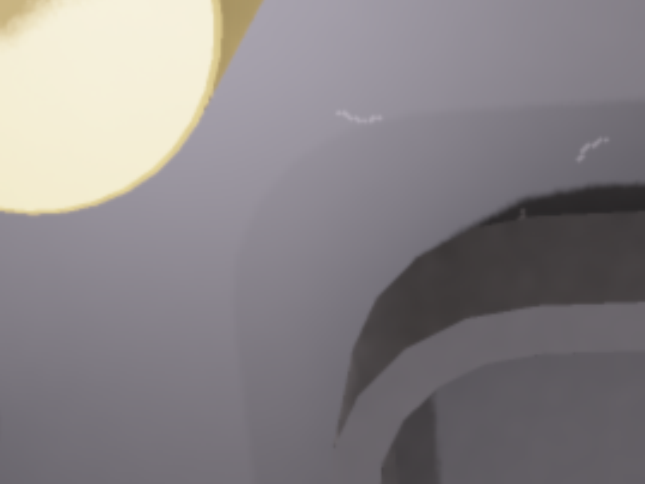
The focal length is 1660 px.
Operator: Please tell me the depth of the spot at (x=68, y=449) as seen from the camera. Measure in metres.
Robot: ~0.304 m.
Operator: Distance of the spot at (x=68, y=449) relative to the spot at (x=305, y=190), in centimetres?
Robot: ~6.9 cm.
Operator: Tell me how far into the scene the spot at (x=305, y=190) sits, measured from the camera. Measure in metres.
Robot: ~0.279 m.
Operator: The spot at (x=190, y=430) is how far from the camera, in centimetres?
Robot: ~29.9 cm.
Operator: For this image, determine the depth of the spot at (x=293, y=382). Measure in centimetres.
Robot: ~29.3 cm.
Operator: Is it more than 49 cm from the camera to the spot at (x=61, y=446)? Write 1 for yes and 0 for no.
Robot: 0
